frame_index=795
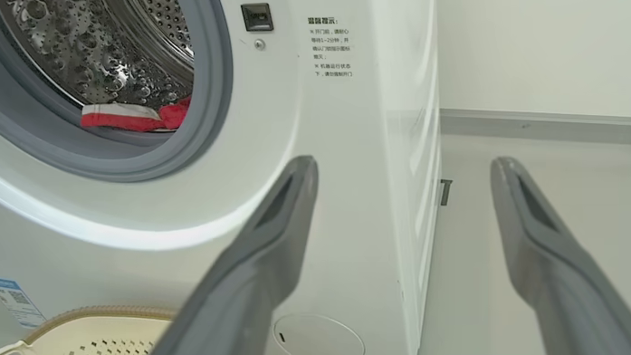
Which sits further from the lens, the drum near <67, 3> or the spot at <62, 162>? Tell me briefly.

That's the drum near <67, 3>.

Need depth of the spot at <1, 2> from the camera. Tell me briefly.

I'd estimate 49.1 centimetres.

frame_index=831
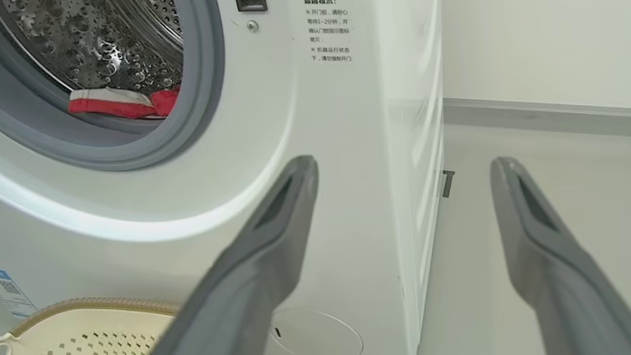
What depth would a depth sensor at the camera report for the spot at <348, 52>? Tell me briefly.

It's about 28.5 centimetres away.

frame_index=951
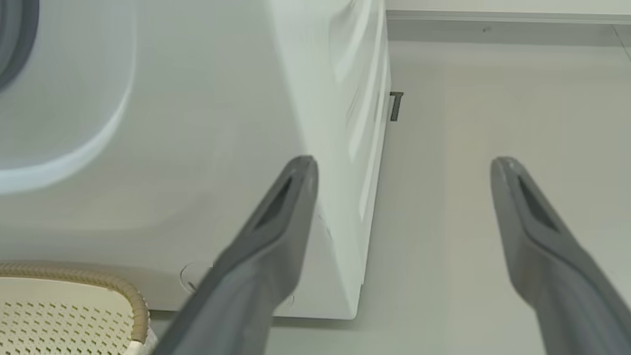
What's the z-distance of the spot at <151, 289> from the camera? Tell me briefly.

Roughly 46.6 centimetres from the viewpoint.

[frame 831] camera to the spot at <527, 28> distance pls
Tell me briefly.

Its depth is about 74.4 centimetres.

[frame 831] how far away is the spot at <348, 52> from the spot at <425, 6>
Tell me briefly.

Around 19.4 centimetres.

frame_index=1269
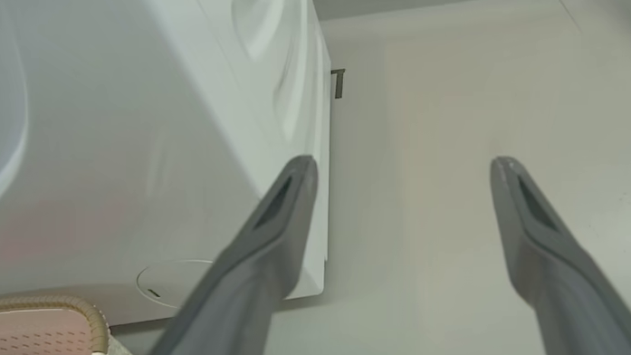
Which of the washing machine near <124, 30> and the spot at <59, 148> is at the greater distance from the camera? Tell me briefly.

The spot at <59, 148> is the farther one.

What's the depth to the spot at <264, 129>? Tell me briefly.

Close to 35.5 centimetres.

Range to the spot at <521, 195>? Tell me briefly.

9.2 centimetres.

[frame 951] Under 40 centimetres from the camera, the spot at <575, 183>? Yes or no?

No.

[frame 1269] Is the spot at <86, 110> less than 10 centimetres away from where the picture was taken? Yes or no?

No.

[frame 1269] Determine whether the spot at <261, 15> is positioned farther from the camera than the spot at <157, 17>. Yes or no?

Yes.

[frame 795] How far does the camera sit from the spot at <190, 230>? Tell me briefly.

It's about 48.3 centimetres away.

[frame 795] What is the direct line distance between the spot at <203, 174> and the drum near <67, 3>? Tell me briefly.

Roughly 40.2 centimetres.

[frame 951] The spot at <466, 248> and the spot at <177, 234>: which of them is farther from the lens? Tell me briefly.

It would be the spot at <466, 248>.

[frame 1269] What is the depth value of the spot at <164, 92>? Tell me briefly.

Estimated at 26.6 centimetres.

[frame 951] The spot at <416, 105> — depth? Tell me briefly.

Approximately 71.6 centimetres.

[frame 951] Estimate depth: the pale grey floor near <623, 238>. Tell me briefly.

49.6 centimetres, roughly.

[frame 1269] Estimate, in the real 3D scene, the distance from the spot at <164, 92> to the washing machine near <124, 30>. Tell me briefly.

4.2 centimetres

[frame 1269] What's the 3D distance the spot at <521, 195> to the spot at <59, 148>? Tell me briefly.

Roughly 29.1 centimetres.

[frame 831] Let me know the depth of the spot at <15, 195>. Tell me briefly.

Depth: 50.5 centimetres.

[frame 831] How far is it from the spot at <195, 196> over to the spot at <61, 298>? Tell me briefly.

Around 28.5 centimetres, point to point.

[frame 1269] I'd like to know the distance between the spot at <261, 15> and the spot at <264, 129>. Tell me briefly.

About 11.2 centimetres apart.

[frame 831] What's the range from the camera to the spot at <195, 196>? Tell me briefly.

About 44.2 centimetres.

